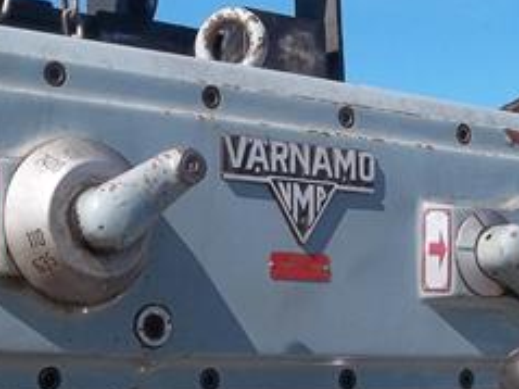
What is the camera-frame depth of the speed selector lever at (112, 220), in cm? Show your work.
Edges: (10, 177), (204, 177)
Real size across the view ≈ 11.8 cm
Size in the image = 204 - 10 = 194 px
Focal length ≈ 1280 px
Depth = focal length · real size / size in the image = 1280 · 11.8 / 194 = 77.9 cm
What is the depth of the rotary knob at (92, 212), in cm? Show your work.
Edges: (9, 181), (202, 179)
Real size across the view ≈ 11.8 cm
Size in the image = √((202 - 9)² + (181 - 179)²) = 193 px
Depth = focal length · real size / size in the image = 1280 · 11.8 / 193 = 78.3 cm
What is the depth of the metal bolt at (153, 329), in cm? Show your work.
Edges: (153, 304), (153, 349)
Real size across the view ≈ 2.9 cm
Size in the image = 349 - 304 = 45 px
Depth = focal length · real size / size in the image = 1280 · 2.9 / 45 = 82.5 cm
